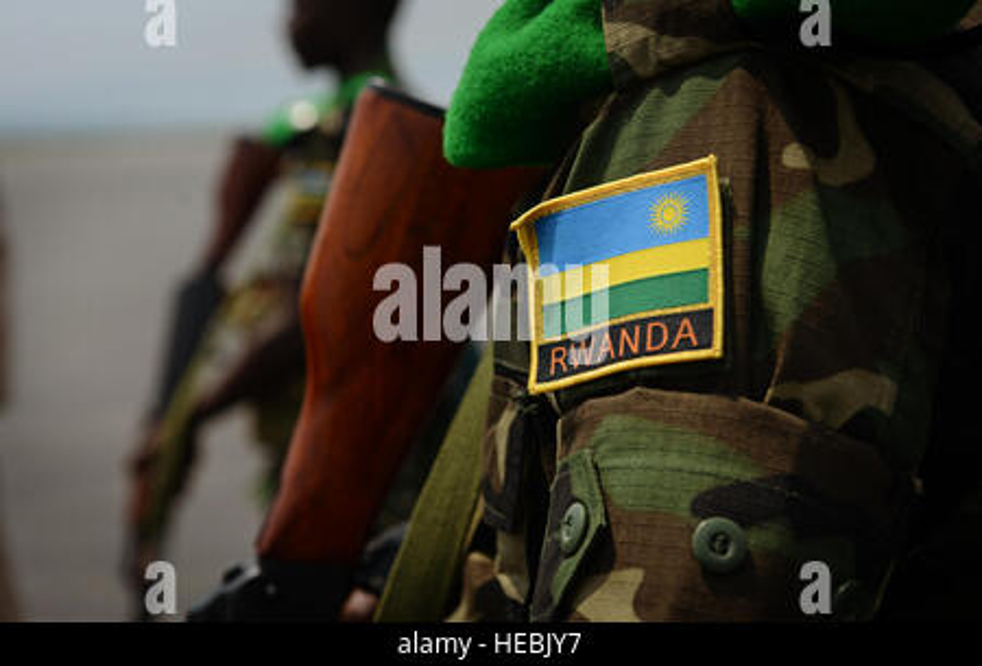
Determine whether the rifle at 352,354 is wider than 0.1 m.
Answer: No.
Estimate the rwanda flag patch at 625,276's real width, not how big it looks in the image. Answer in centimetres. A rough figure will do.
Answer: 9
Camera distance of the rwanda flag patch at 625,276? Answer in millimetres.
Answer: 745
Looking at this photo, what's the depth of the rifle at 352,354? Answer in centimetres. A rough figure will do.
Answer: 103
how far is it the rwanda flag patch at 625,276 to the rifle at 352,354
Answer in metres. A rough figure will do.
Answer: 0.31
